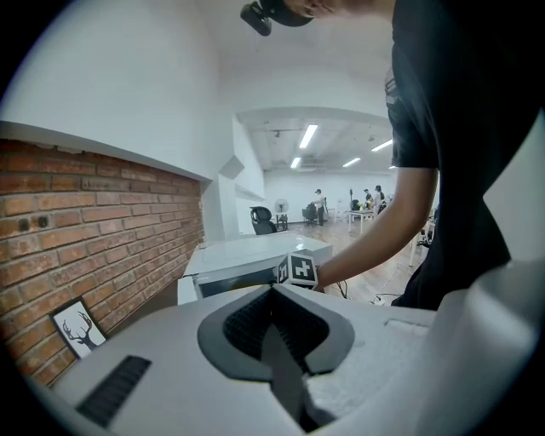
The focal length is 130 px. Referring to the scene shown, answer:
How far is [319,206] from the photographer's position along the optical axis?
4.52m

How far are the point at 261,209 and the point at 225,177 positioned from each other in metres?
0.49

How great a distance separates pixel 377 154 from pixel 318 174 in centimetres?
250.9

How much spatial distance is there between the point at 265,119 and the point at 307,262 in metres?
1.59

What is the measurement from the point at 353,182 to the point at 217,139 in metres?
4.90

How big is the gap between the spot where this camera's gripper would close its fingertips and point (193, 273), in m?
0.26

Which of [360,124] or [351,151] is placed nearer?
[360,124]

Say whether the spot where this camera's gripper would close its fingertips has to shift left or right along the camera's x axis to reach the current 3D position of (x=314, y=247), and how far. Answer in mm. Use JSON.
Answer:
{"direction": "right", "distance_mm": 130}

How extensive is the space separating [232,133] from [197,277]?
1.17m

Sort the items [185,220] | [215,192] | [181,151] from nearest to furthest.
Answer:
[181,151]
[185,220]
[215,192]

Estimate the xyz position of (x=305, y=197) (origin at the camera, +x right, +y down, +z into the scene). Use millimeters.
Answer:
(1207, -735, 4539)

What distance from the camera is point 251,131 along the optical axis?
9.207ft

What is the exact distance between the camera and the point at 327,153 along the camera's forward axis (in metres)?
3.99

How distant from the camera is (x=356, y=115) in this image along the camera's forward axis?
3.790ft

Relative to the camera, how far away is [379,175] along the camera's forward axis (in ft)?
13.58

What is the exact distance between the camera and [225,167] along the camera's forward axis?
1.09 m

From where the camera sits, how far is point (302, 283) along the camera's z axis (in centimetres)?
21.8

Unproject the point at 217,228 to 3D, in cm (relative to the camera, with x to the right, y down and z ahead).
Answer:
(-50.1, 10.4, 113.2)

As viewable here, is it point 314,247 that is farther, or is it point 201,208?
point 201,208

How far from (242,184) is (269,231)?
121.8cm

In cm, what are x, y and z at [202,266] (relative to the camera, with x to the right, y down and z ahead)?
(-18.4, 13.2, 30.4)

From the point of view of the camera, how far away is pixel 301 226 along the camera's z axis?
16.158 feet

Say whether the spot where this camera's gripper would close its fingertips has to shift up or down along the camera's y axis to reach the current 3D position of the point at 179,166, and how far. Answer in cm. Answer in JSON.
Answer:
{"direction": "up", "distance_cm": 35.2}

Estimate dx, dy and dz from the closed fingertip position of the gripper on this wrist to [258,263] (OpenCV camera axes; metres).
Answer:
(-0.044, 0.071, 0.222)

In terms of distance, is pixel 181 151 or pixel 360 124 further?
pixel 360 124

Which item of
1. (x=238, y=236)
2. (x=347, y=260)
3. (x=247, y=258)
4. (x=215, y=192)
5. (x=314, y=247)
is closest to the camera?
(x=347, y=260)

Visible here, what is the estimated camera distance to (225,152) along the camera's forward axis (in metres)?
1.03
